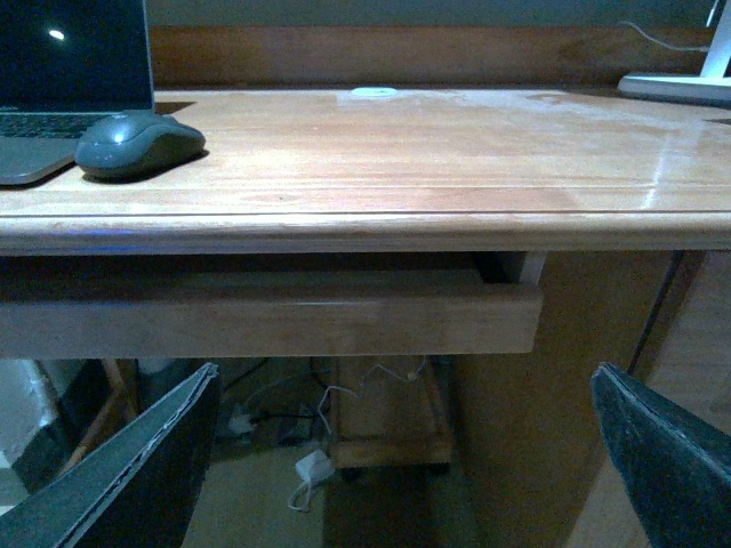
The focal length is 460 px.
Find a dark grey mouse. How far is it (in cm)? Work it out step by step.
Pixel: (138, 143)
Endpoints: (74, 154), (202, 133)
Apparent span = sqrt((202 - 74)^2 + (154 - 133)^2) = 130 px
Physical span: about 9.2 cm
Distance from the camera = focal length * physical span / apparent span = 460 * 9.2 / 130 = 32.6 cm
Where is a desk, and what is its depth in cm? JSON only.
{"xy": [377, 322], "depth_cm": 30.9}
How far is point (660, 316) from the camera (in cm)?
32.9
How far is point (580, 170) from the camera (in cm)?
35.0
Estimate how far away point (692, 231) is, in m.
0.274
